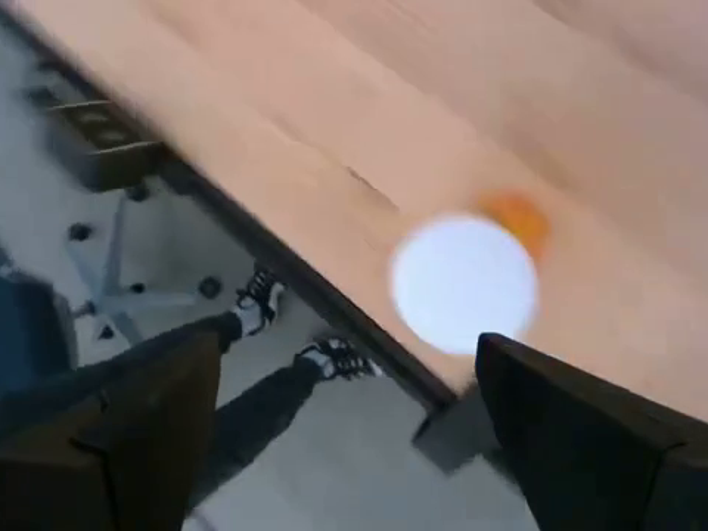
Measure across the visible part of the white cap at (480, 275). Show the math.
Real size ≈ 4.4 cm
Opposite edges: (398, 312), (529, 254)
Size in pixels = √((529 − 398)² + (312 − 254)²) = 143 px
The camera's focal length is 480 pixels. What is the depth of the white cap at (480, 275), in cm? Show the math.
Distance = focal length × real size ÷ size in pixels = 480 × 4.4 ÷ 143 = 14.8 cm
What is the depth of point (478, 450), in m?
0.222
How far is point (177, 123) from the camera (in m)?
0.265
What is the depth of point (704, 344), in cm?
17.1
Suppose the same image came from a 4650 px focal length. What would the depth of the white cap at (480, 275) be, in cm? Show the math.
Distance = focal length × real size ÷ size in pixels = 4650 × 4.4 ÷ 143 = 143.1 cm
